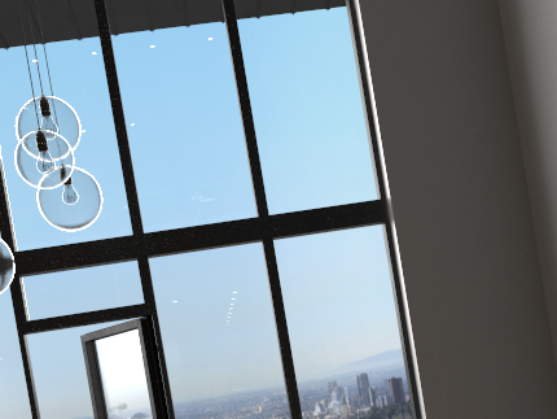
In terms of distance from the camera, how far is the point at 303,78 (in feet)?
26.9

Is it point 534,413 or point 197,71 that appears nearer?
point 534,413

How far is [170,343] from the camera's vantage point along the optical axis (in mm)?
7807

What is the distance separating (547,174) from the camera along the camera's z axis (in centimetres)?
743

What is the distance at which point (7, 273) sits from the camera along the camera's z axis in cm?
400

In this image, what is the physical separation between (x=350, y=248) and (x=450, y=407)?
1321 millimetres

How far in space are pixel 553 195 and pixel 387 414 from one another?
6.16ft

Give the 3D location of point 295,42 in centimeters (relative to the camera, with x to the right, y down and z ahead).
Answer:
(13, -113, 823)

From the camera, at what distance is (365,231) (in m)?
8.03

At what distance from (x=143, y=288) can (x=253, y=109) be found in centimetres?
146

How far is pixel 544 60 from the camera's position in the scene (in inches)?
285

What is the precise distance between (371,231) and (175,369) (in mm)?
1666

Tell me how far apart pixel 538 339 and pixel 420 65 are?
2026mm

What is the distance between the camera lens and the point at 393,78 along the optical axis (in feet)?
26.1

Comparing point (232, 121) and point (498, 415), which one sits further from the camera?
point (232, 121)

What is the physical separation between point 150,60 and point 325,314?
2098mm

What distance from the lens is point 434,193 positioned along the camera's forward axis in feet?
25.7

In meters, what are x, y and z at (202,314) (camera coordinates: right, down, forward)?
(-0.52, 0.72, 7.86)

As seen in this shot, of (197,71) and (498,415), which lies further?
(197,71)

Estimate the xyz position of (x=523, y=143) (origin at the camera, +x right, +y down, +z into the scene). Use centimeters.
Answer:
(167, -44, 785)

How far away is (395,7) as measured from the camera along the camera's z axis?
8029mm
